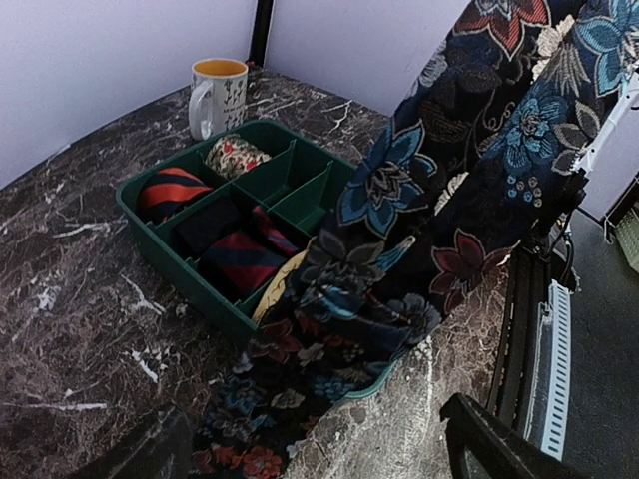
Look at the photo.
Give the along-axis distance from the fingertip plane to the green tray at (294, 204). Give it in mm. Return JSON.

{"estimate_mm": 312}

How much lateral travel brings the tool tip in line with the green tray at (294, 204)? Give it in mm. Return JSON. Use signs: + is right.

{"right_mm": -24}

